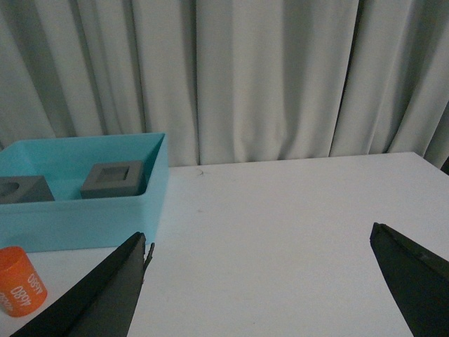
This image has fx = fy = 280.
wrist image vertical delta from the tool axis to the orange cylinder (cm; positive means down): +22.5
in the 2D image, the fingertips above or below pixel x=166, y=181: below
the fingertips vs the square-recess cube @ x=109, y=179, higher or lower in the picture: lower
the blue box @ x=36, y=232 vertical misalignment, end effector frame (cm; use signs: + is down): +21.8
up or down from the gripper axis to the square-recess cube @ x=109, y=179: down
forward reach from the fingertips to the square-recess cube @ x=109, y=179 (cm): 33.1
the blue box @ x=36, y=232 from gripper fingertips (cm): 43.7
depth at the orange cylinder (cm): 34.0
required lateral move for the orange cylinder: left
